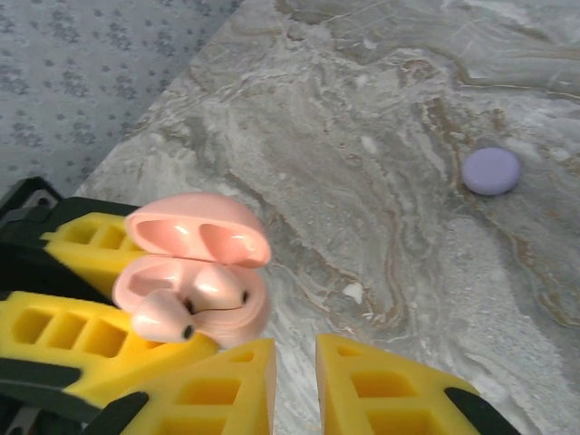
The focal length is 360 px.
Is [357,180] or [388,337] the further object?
[357,180]

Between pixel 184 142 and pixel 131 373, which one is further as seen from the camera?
pixel 184 142

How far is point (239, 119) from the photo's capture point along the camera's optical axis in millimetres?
535

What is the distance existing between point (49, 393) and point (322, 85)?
477 mm

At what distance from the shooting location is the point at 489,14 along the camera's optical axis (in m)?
0.434

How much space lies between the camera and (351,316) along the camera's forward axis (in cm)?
33.8

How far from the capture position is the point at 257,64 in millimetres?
580

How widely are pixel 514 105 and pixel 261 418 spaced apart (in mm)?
416

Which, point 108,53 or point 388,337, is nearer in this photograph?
point 388,337

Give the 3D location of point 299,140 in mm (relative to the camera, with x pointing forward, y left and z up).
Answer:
(467, -10, 100)

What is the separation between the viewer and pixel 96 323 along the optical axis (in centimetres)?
10.8

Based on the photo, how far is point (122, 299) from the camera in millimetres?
107

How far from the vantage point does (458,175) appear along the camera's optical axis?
1.181 feet

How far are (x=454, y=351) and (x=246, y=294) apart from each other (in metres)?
0.253

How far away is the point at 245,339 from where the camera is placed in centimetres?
10.8

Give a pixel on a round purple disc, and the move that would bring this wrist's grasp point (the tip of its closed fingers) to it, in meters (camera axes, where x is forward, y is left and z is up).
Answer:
[491,170], offset (0.237, -0.187, 0.079)

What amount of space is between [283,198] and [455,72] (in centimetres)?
25.5

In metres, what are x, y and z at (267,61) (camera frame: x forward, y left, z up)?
(0.573, 0.039, 0.253)

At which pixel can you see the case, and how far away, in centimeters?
(237, 304), 10.5 centimeters

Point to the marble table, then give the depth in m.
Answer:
[381, 109], 0.437 m
